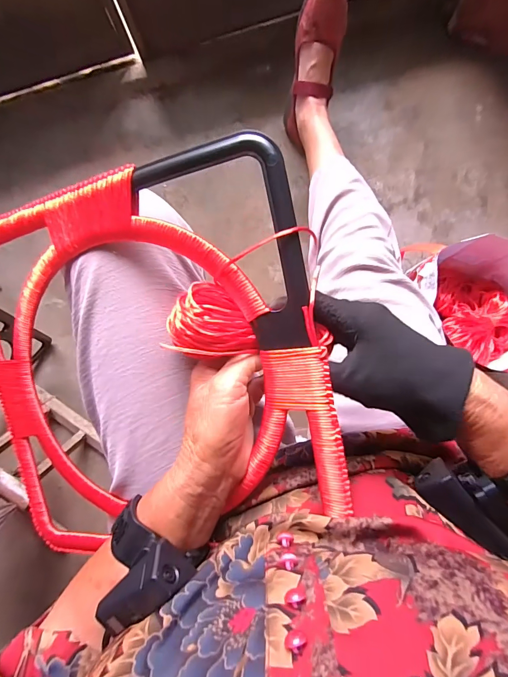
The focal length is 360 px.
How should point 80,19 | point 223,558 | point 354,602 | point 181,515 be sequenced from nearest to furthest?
point 354,602
point 223,558
point 181,515
point 80,19

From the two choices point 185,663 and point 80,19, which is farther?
point 80,19

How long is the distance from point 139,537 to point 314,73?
771 millimetres

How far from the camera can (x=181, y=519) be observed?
252 mm

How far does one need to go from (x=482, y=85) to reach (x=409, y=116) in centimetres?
15.7

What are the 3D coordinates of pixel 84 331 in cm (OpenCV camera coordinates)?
(-14.6, -0.4, 30.5)

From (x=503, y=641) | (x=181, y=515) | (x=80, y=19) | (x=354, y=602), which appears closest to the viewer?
(x=503, y=641)

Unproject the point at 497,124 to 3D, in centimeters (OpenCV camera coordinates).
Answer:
(51.9, -45.3, 79.2)

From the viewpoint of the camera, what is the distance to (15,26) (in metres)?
0.72

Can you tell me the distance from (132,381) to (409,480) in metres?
0.25

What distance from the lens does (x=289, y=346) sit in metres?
0.26

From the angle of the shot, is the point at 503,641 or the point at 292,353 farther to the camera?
the point at 292,353

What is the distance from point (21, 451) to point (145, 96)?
0.80 m

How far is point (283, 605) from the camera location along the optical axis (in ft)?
0.65

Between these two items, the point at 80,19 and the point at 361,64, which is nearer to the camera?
the point at 80,19

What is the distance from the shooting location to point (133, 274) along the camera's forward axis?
0.987ft

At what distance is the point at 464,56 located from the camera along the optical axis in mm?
801

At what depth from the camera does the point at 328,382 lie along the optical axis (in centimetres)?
25.9

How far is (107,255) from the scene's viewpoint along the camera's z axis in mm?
297

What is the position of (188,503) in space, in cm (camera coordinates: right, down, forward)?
(-4.7, 12.0, 25.2)

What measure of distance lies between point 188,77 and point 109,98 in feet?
0.60

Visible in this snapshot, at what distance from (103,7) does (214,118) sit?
0.28 m

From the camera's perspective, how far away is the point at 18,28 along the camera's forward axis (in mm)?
725
